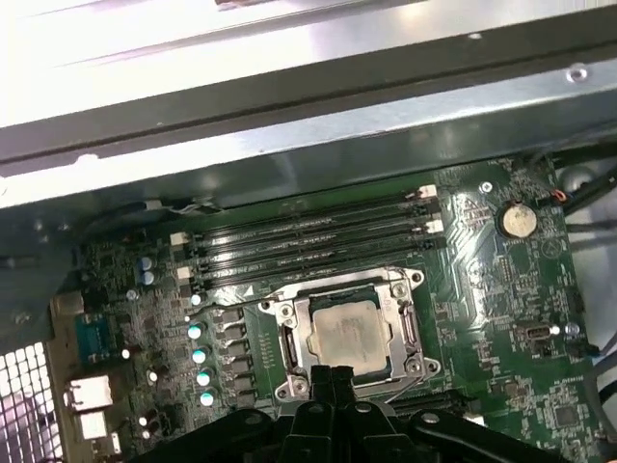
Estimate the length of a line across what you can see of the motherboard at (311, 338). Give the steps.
Actual span ≈ 30.2 cm
Opposite edges: (83, 366), (582, 305)
Span in the image = √((582 - 83)² + (366 - 305)²) = 503 px
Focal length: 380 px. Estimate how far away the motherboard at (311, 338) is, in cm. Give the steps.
Depth = focal length · actual span / span in the image = 380 · 30.2 / 503 = 22.8 cm
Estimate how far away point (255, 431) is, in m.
0.106
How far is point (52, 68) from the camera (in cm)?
26.7
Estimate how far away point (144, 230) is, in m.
0.240
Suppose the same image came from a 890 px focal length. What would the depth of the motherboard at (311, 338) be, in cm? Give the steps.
Depth = focal length · actual span / span in the image = 890 · 30.2 / 503 = 53.4 cm
